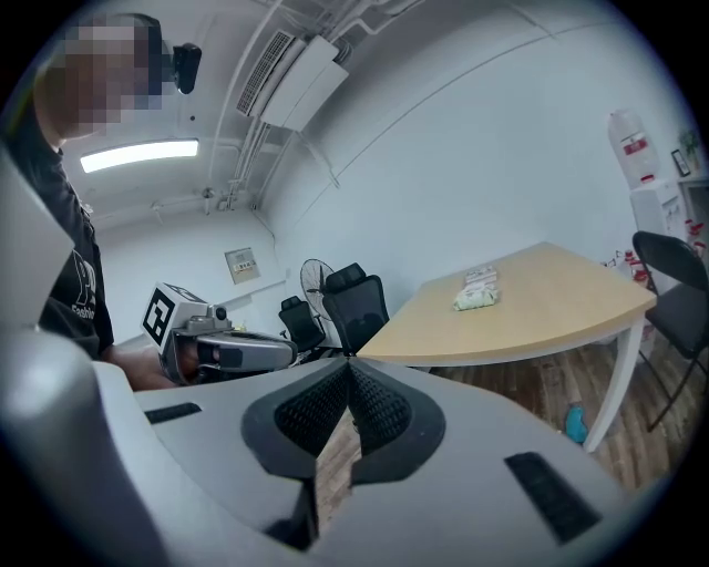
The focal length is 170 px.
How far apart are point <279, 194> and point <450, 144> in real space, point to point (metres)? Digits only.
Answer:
2.5
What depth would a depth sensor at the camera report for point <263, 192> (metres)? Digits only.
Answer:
2.6
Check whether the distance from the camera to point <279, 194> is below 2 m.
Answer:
no
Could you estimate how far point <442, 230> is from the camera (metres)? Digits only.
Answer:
1.2
